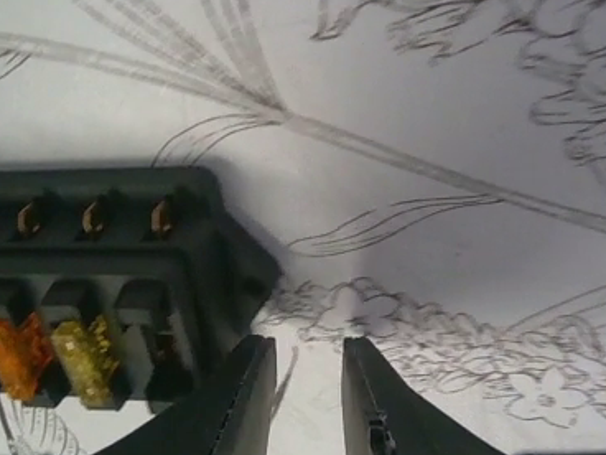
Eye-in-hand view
depth order pixel (163, 310) vs pixel (376, 304) - farther:
pixel (376, 304)
estimated 3D distance, pixel (376, 304) to pixel (86, 251) (inches):
2.6
which nearer pixel (580, 241) vs pixel (65, 406):
pixel (580, 241)
